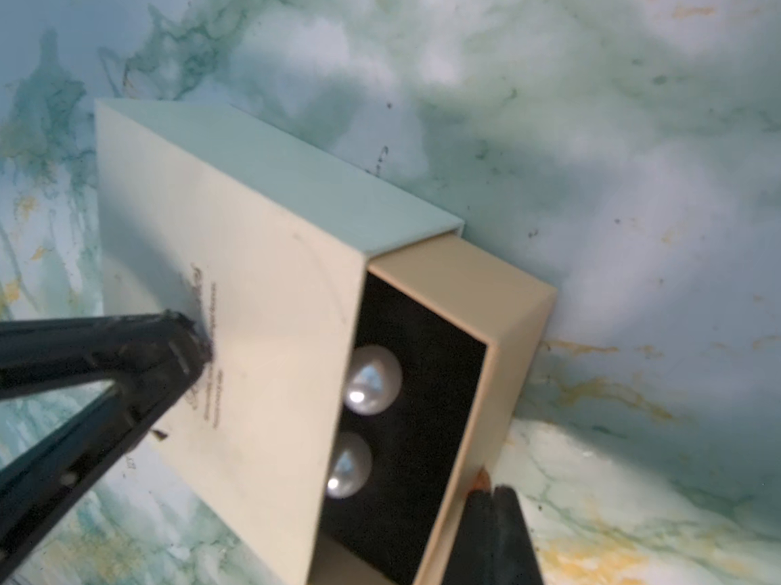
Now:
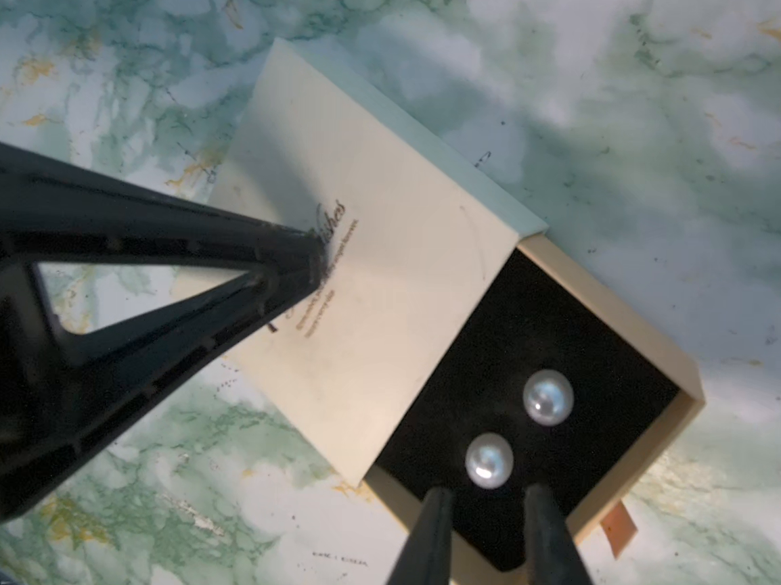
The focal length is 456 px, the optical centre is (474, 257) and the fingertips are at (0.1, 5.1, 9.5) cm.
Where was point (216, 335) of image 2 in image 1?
[74, 467]
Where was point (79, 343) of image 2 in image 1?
out of view
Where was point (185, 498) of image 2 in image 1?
out of view
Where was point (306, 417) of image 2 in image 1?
[239, 521]
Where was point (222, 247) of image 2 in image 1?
[34, 369]
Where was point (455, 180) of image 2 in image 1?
[284, 205]
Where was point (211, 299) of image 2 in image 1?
[76, 421]
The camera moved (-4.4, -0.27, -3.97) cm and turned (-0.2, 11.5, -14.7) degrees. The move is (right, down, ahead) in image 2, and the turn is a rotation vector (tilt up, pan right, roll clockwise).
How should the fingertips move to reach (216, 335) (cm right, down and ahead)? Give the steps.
Match in image 1: (74, 467)
Lens distortion: small
Corrected for the turn = (74, 467) rotated by (0.2, -11.5, 14.7) degrees = (-181, 369)
Parallax in x = -181 - 216 = -397 px
Pixels from centre = -181 - 474 = -655 px
Depth = (focal length × move right - pixels from centre × move ahead) / parallax = (456 × (-4.4) - (-655) × (-3.97)) / (-397) = (-2006.4 - 2600.35) / (-397) = -4606.75 / (-397) = 11.6 cm
Right of the camera = (x - centre x) × depth / focal length = (216 - 474) × 11.6 / 456 = -6.6 cm
Down from the camera = (y - centre y) × depth / focal length = (335 - 257) × 11.6 / 456 = 2.0 cm
From the fingertips = (right, down, depth) - fingertips = (-6.6, 2.0, 11.6) - (0.1, 5.1, 9.5) = (-6.7, -3.1, 2.1) cm
Would the fingertips close on that exact spot? no
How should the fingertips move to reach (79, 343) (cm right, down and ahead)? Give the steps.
Match in image 1: out of view, so can't triangulate
Depth ≈ 11.4 cm
Right of the camera ≈ -10.0 cm
Down from the camera ≈ 2.0 cm
From the fingertips = (right, down, depth) - fingertips = (-10.0, 2.0, 11.4) - (0.1, 5.1, 9.5) = (-10.1, -3.1, 1.9) cm
Would the fingertips close on that exact spot? no
